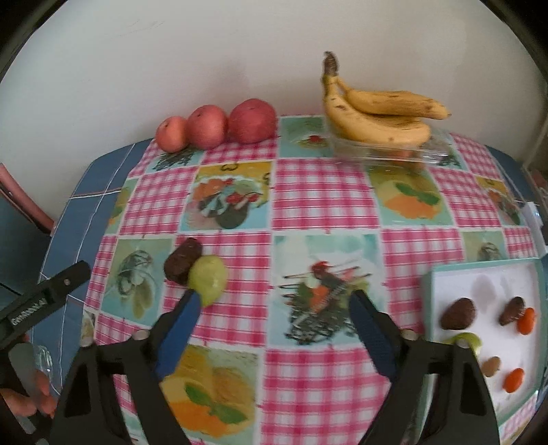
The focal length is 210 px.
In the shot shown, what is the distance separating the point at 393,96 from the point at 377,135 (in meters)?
0.077

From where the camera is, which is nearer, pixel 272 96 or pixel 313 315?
pixel 313 315

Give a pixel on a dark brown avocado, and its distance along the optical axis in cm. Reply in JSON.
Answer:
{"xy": [182, 262], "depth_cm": 20.3}

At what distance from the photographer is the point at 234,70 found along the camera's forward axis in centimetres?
28.3

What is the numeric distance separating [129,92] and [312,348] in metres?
0.552

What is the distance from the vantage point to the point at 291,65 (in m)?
0.271

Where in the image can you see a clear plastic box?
(404, 154)

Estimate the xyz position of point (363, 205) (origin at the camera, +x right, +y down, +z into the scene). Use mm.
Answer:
(109, -36, 233)

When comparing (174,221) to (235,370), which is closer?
(235,370)

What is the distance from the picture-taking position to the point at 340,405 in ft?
0.466

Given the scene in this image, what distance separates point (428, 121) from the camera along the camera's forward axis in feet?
0.978

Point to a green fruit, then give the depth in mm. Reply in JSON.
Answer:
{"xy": [208, 278], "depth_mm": 185}

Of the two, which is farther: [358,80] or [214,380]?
[358,80]

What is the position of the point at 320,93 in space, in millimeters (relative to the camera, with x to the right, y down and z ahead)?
(86, -257, 311)

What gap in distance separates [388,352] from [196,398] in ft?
0.652

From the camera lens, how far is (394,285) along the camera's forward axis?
7.47 inches

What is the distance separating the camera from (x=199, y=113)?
0.946 feet

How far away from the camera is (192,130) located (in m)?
0.298

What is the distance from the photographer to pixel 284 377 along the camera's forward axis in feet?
0.539

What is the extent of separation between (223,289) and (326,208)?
0.476ft

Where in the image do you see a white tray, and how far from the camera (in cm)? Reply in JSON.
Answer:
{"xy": [442, 291], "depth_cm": 17.1}
